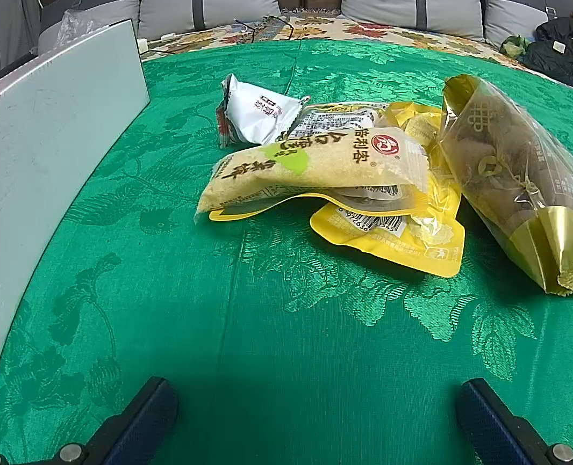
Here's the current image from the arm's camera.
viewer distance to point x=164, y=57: 0.467 metres
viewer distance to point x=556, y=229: 0.093 metres
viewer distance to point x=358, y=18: 0.998 metres
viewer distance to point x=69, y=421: 0.097 metres
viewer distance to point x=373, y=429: 0.092 metres
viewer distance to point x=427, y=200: 0.133 metres
